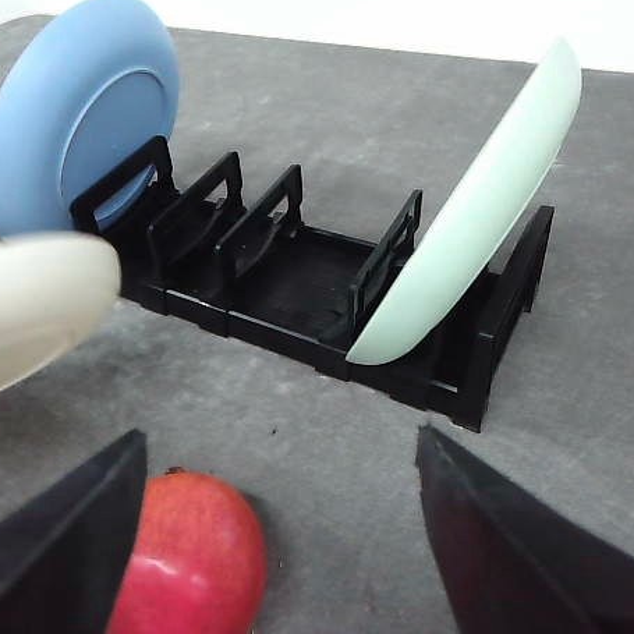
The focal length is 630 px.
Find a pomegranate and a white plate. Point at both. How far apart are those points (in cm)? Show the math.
Pomegranate: pixel (198, 565), depth ~ 25.2 cm
White plate: pixel (505, 174), depth ~ 25.3 cm
Gap in the image plane ~ 19.8 cm
Depth gap = 25.3 - 25.2 = 0.1 cm
Total distance = sqrt(gap in the image plane**2 + depth gap**2) = sqrt(19.8**2 + 0.1**2) = 19.8 cm
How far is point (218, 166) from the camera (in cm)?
45.0
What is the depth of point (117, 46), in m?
0.396
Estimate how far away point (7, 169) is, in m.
0.380
